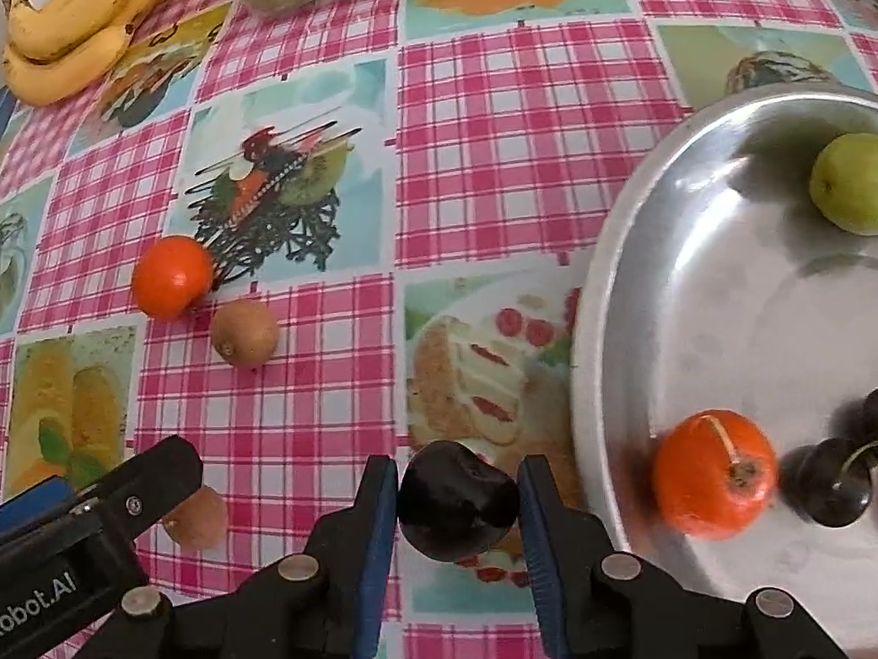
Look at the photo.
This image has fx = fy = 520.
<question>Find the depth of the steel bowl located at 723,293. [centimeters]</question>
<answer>16.2 cm</answer>
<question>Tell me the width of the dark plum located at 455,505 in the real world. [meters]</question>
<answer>0.027 m</answer>
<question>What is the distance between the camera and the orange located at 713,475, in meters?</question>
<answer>0.119 m</answer>
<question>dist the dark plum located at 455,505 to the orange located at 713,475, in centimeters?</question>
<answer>6.8 cm</answer>
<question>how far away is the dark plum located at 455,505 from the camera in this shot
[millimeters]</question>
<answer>110 mm</answer>
